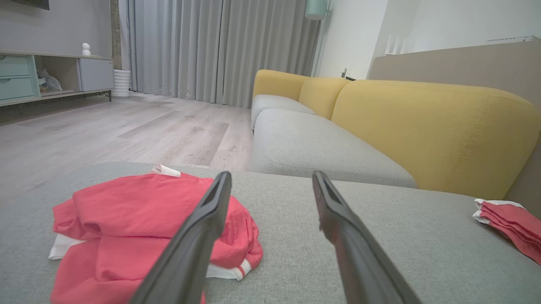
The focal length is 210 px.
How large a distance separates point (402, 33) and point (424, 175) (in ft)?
5.00

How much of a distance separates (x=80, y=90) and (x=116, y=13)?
1191 mm

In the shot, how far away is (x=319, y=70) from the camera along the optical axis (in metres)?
3.05

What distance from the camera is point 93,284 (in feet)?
0.47

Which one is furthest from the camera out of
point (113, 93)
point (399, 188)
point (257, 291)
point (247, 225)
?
point (113, 93)

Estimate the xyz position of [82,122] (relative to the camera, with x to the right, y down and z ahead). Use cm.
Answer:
(-149.7, -31.0, 159.1)

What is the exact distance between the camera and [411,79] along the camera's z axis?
128.7cm

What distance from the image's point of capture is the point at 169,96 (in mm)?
3368

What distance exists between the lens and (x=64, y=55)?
1633mm

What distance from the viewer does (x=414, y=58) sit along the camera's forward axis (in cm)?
127.4

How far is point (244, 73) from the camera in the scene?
11.056 feet

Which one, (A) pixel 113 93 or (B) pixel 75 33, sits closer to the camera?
(B) pixel 75 33

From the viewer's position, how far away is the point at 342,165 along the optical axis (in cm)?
67.8

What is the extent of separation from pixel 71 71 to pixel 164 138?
126.8cm

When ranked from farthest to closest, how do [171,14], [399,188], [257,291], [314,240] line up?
[171,14] > [399,188] > [314,240] > [257,291]

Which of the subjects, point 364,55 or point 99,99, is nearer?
point 364,55

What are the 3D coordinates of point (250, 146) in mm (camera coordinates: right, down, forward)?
(-166, -127, 1737)

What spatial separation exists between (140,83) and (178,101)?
2.655 ft

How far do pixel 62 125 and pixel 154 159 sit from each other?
919mm

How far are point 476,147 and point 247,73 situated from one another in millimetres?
3255

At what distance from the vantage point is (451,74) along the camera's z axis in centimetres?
102.0

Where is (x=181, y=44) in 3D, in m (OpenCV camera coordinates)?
(-1.369, -1.808, 3.127)

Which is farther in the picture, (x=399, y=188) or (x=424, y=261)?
(x=399, y=188)
